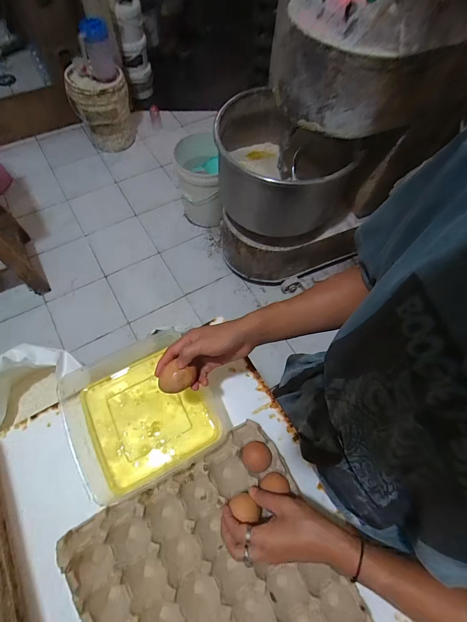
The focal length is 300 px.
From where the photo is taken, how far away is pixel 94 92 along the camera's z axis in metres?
1.51

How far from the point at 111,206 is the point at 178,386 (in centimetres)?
166.2

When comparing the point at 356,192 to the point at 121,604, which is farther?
the point at 356,192

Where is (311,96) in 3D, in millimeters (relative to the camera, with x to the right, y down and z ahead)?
(211, -579, 815)

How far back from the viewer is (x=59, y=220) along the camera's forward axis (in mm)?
1769

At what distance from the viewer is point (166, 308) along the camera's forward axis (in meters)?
1.46

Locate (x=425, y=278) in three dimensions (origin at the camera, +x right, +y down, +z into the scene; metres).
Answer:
(0.162, -0.027, 0.255)

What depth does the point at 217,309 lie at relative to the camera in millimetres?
1465

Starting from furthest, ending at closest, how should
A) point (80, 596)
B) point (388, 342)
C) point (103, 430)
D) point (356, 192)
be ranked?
1. point (356, 192)
2. point (103, 430)
3. point (80, 596)
4. point (388, 342)

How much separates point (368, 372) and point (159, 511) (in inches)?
13.48

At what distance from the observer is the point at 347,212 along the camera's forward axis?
1.27 metres

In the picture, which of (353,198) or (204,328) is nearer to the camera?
(204,328)

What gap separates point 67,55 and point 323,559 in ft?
8.21

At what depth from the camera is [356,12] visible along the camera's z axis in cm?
71.2

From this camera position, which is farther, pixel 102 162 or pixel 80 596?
pixel 102 162

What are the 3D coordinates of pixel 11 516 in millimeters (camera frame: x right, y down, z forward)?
(-325, 302, 442)

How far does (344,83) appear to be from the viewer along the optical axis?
0.75 metres

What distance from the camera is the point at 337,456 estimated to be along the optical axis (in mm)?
399

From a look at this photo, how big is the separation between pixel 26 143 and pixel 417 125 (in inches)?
80.02

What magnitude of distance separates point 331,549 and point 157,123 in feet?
7.09

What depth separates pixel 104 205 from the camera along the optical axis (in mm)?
1757

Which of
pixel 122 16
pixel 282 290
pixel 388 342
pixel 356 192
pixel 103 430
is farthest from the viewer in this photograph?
pixel 122 16

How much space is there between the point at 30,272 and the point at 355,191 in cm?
140.6
